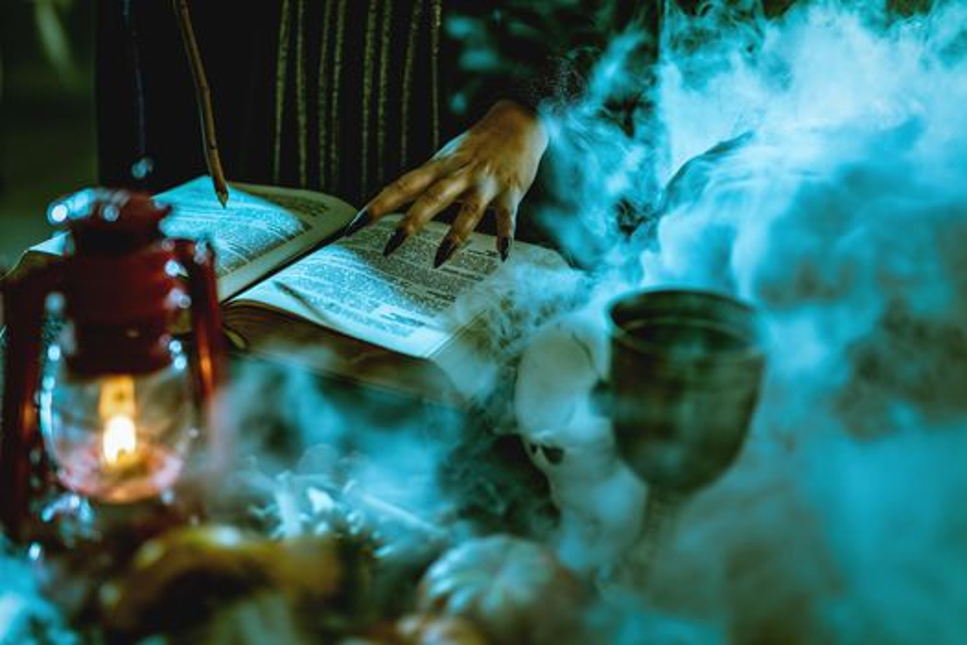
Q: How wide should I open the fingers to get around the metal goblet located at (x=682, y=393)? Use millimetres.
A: Something like 79 millimetres.
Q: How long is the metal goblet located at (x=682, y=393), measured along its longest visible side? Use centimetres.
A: around 15.9 centimetres
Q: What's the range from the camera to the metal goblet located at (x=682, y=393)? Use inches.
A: 29.4 inches or so.
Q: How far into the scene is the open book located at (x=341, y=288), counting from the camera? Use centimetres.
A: 107.7 centimetres from the camera.
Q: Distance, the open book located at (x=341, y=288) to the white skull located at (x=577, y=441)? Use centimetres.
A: It comes to 25.7 centimetres.
